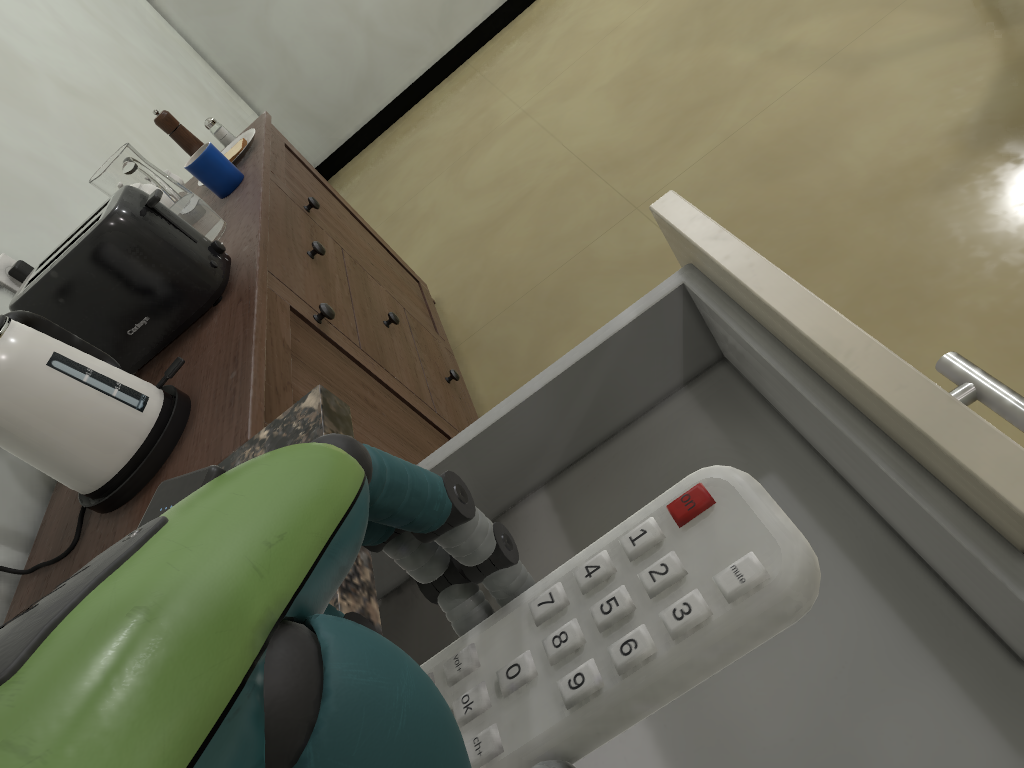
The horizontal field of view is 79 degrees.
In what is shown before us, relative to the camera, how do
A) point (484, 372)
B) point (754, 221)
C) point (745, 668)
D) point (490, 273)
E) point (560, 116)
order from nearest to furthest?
point (745, 668) < point (754, 221) < point (484, 372) < point (490, 273) < point (560, 116)

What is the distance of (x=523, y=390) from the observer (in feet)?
1.316

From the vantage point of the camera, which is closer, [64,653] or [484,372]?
[64,653]

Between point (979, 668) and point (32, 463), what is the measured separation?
883mm

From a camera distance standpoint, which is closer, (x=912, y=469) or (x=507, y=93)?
(x=912, y=469)

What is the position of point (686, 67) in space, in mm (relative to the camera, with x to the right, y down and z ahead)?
(616, -1117, 2185)

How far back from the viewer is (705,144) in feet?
6.139

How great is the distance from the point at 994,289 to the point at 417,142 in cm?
277.1

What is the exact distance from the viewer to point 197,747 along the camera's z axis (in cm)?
7.0

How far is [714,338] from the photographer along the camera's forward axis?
1.355ft

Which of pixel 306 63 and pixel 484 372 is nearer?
pixel 484 372

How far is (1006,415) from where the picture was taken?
274 mm

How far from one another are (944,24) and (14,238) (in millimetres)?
2215

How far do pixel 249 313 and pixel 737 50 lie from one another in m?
1.916

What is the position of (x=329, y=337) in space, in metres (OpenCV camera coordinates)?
(-0.324, -0.082, 1.098)

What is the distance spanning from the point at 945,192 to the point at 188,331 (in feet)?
4.951

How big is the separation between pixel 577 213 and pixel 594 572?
1980 mm

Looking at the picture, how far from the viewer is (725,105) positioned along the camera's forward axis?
1.927 m

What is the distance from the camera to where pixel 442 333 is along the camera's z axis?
1.902 meters

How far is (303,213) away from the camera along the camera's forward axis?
144.8cm

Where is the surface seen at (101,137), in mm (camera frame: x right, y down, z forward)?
(-1167, -701, 1762)

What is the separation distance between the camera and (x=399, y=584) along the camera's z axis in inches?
18.62

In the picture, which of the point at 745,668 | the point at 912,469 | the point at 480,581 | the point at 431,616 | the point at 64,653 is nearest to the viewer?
the point at 64,653
